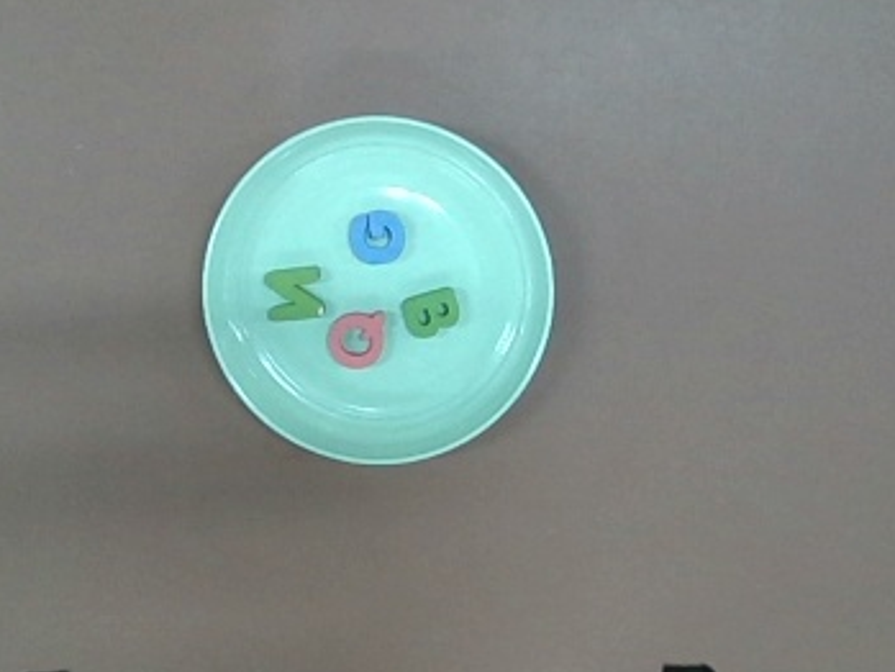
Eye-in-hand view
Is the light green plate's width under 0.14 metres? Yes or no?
No

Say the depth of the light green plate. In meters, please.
0.582

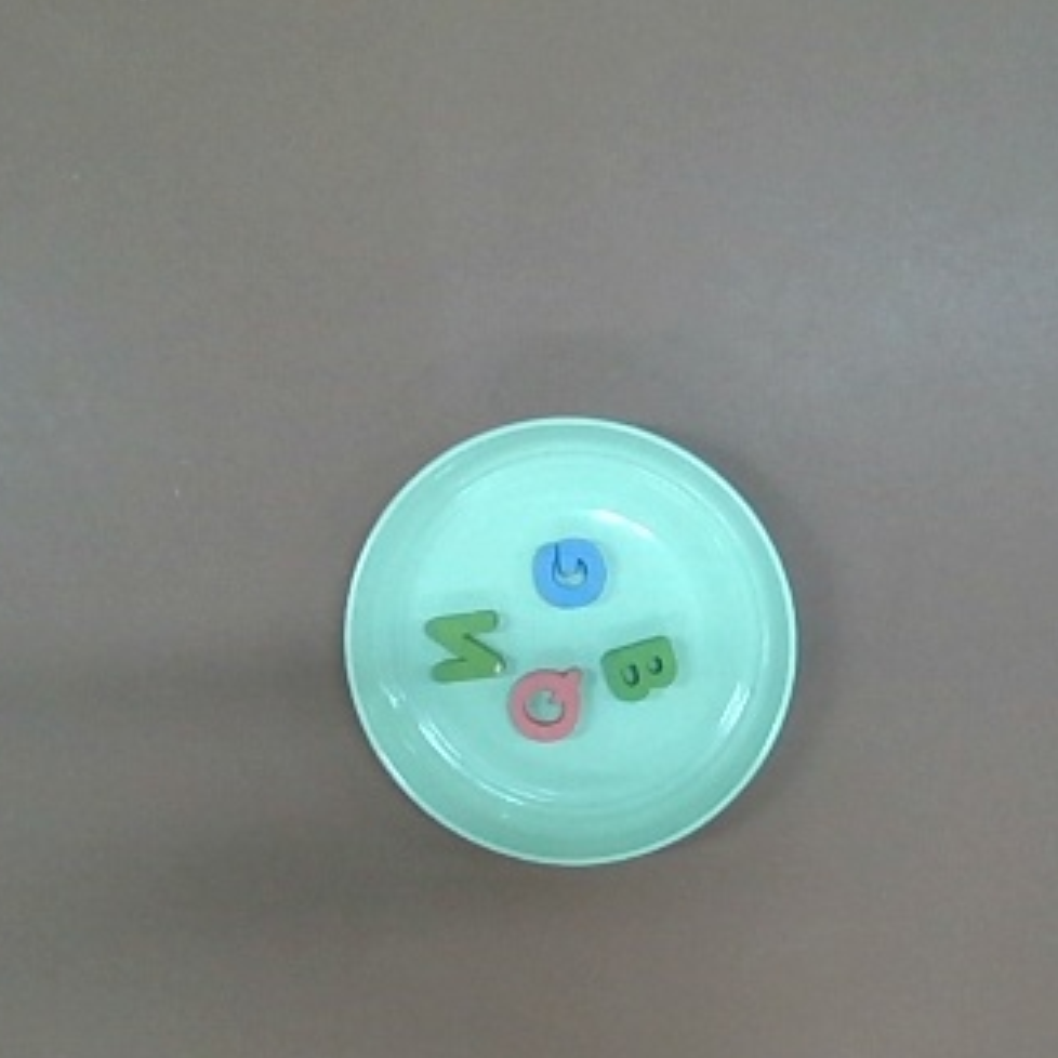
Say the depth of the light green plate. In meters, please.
0.579

